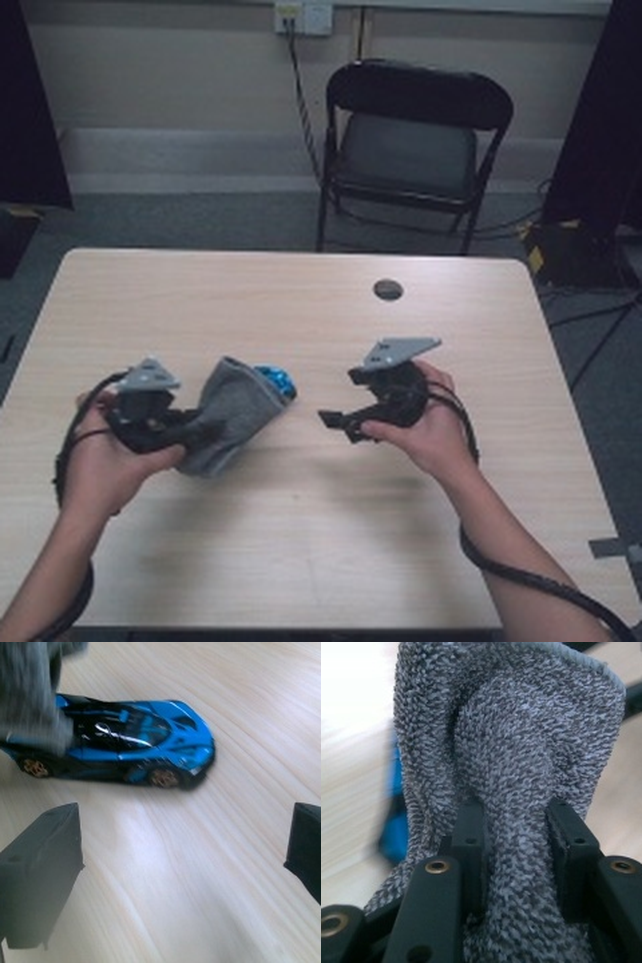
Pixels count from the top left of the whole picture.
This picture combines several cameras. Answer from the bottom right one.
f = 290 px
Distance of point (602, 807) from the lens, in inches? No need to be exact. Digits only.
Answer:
10
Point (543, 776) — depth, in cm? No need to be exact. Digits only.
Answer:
9
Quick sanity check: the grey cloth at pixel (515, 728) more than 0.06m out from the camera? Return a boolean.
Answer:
true
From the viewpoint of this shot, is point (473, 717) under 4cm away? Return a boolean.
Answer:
false
